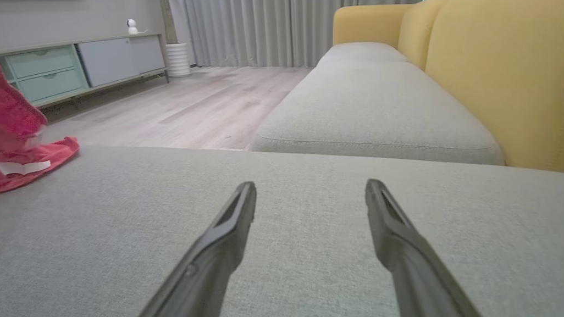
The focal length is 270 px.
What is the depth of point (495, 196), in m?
0.312
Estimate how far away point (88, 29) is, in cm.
232.2
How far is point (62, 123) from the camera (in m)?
1.818
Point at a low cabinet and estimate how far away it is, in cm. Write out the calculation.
Position in the image: (75, 62)
Edge pixels: (76, 41), (83, 94)
Size in pixels = sqrt((83 - 76)**2 + (94 - 41)**2) = 53 px
True size ~ 37.6 cm
Depth = focal length * true size / size in pixels = 270 * 37.6 / 53 = 191.5 cm
